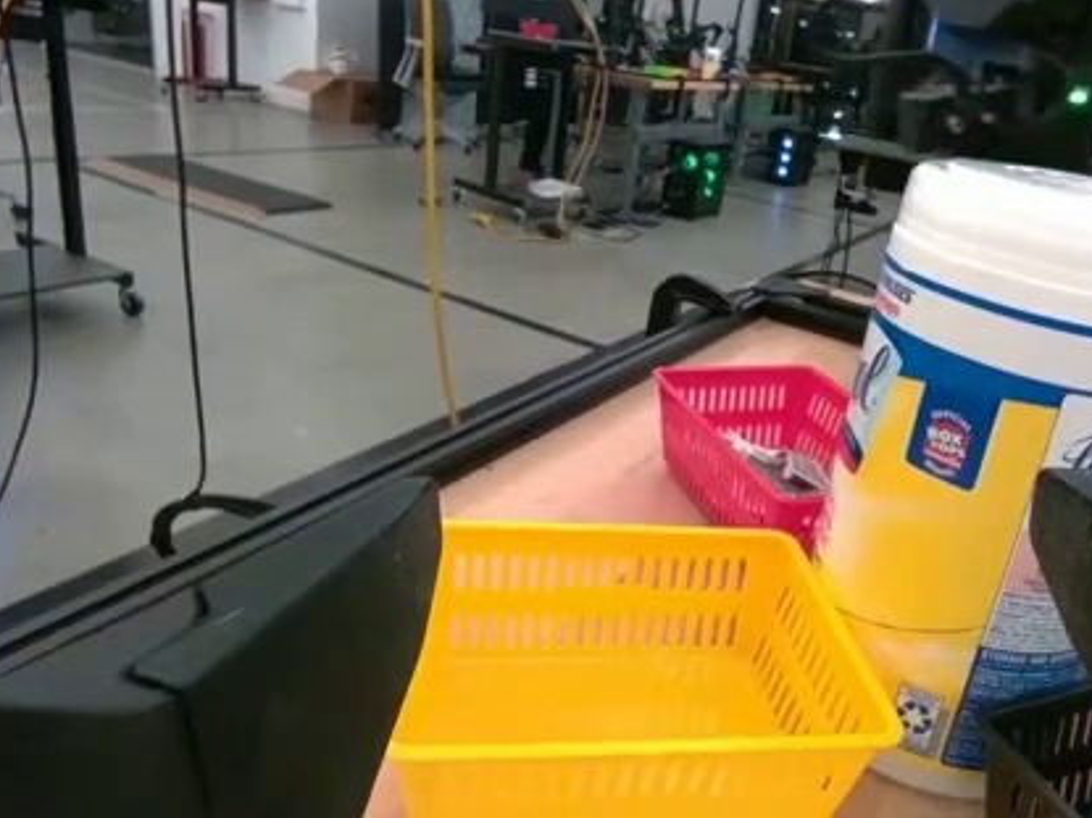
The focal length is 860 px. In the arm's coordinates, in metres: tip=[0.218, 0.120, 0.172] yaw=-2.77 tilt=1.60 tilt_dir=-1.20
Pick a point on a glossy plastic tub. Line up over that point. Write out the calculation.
Glossy plastic tub: at (1014, 477)
Going straight down, the gripper lands: below the image
Gap right in the image: about 0.116 m
Gap up in the image: about 0.151 m
Image right, in the arm's axes = (cos(yaw), sin(yaw)) = (cos(-2.77), sin(-2.77)) = (-0.932, -0.363)
Image up, in the arm's axes = (-sin(yaw), cos(yaw)) = (0.363, -0.932)
Move = gap right * image right + gap up * image up = 0.116 * (-0.932, -0.363) + 0.151 * (0.363, -0.932) = (-0.053, -0.183) m
Goal = tip + move = (0.218, 0.120) + (-0.053, -0.183) = (0.165, -0.063) m
Distance to move = sqrt((-0.053)^2 + (-0.183)^2) = 0.191 m
Lined up already (within 0.02 m)? 0.191 >= 0.02, so no
